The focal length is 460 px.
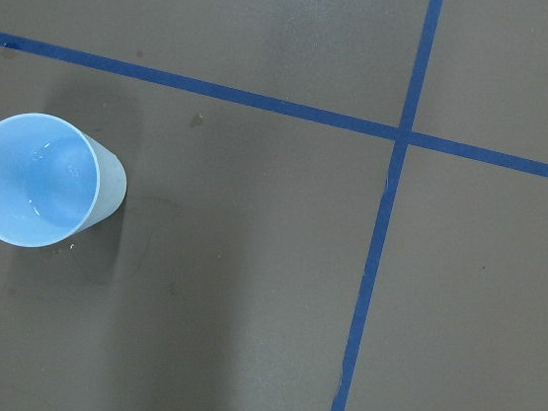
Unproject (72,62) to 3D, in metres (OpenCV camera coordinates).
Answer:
(-0.152, -0.108, 0.341)

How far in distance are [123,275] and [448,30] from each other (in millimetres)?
308

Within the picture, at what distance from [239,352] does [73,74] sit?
0.24 m

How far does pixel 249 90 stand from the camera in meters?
0.34

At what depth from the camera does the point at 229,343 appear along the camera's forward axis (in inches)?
13.59

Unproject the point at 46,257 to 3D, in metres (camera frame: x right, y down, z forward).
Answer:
(-0.171, 0.039, 0.345)

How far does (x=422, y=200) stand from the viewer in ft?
1.13

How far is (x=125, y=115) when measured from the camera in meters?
0.34

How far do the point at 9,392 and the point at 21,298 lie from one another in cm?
7.0

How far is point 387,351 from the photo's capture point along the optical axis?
1.135ft

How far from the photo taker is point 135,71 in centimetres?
34.1

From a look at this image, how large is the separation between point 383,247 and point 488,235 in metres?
0.08

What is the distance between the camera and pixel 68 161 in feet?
1.09

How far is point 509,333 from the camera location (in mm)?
346

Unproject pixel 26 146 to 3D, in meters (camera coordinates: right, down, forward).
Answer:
(-0.164, -0.039, 0.301)

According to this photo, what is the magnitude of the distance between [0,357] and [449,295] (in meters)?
0.34

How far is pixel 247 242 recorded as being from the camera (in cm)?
34.4

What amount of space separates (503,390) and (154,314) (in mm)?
269
